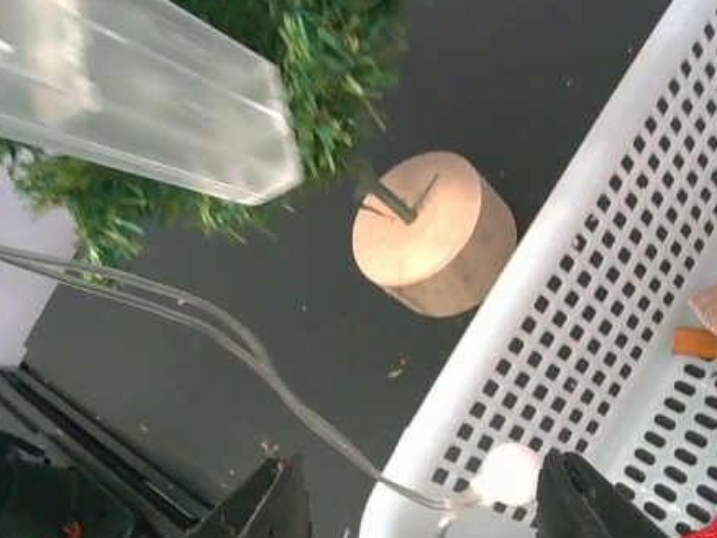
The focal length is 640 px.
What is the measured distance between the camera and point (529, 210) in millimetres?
406

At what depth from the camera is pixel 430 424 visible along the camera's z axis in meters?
0.260

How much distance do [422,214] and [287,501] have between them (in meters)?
0.315

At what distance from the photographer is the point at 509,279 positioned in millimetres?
264

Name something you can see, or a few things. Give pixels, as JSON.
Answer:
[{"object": "light string", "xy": [217, 333]}, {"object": "small white bulb", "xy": [509, 474]}]

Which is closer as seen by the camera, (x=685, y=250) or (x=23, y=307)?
(x=685, y=250)

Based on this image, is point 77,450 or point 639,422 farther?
point 77,450

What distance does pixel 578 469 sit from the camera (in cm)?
8.1

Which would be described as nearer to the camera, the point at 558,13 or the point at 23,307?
the point at 558,13

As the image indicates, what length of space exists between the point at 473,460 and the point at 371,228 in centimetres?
18.0

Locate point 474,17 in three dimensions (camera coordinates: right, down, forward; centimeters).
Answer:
(9.6, -20.8, 52.1)

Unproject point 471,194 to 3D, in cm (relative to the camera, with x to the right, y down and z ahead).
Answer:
(6.7, -4.4, 37.3)

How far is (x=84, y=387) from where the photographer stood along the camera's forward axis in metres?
0.638

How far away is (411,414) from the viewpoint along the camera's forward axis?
1.298 ft

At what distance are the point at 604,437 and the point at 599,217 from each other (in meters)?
0.109

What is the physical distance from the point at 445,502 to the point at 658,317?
5.46 inches

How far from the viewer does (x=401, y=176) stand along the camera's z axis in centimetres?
41.5

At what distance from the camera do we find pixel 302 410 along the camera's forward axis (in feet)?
1.451
